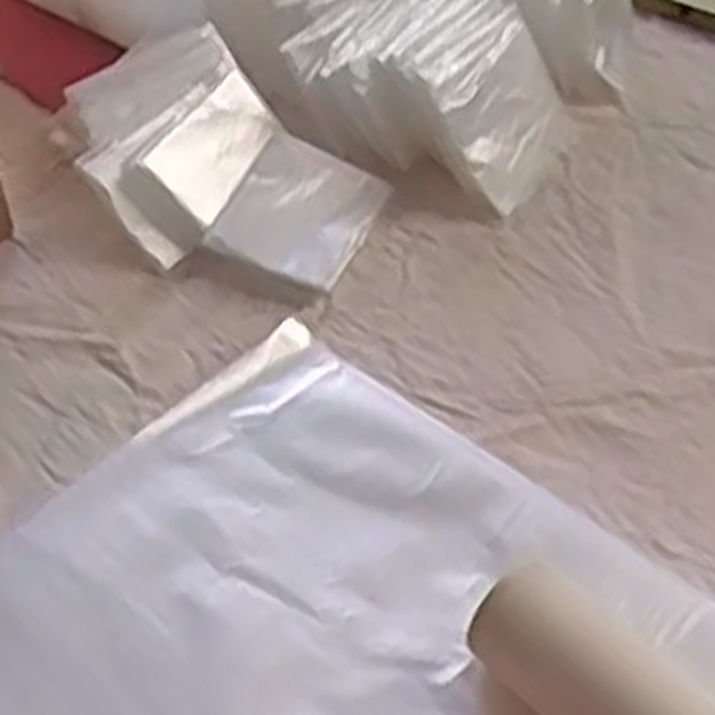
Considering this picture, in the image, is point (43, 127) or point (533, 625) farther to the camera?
point (43, 127)

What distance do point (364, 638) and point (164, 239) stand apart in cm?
23.4

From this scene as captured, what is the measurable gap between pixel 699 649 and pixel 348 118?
32.0cm

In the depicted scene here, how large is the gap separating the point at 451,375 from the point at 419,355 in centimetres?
1.8

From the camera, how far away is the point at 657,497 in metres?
0.51

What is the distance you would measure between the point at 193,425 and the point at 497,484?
121 mm

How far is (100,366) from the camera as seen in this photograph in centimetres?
56.7

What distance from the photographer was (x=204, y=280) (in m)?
0.60

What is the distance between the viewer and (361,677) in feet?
1.49

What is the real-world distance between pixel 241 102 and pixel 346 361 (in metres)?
0.16

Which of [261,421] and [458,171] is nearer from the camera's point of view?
[261,421]

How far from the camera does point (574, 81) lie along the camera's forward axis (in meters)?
0.69

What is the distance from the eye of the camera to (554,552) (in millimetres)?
475

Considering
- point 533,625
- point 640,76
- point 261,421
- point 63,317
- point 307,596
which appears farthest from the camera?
point 640,76

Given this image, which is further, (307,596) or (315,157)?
(315,157)

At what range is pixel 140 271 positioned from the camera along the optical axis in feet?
2.00

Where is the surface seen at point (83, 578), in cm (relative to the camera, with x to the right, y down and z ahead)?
(-9.9, 7.9, 47.6)

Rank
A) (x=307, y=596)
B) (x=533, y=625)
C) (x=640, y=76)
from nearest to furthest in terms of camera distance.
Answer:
(x=533, y=625)
(x=307, y=596)
(x=640, y=76)

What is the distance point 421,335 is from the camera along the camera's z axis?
577mm

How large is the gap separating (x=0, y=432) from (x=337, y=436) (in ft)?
0.46

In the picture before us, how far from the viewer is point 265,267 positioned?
23.44 inches

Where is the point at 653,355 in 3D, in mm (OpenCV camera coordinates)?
(123, -1, 565)

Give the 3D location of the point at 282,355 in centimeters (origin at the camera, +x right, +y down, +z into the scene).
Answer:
(-3.2, -0.1, 55.6)
